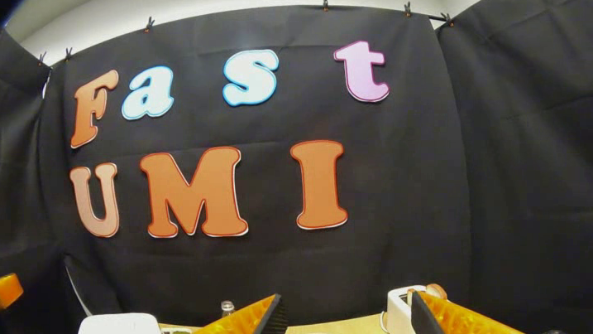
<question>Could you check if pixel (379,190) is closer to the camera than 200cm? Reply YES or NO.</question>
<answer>YES</answer>
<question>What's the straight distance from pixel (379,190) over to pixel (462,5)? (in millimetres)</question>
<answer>I'd say 1731mm.</answer>
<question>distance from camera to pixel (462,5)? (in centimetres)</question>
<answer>Its depth is about 128.5cm.</answer>
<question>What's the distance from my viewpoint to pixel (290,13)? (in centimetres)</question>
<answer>Depth: 90.8cm.</answer>
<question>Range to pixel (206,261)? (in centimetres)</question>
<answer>It's roughly 79.9cm from the lens.</answer>
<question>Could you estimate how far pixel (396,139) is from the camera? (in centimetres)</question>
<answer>86.3cm.</answer>
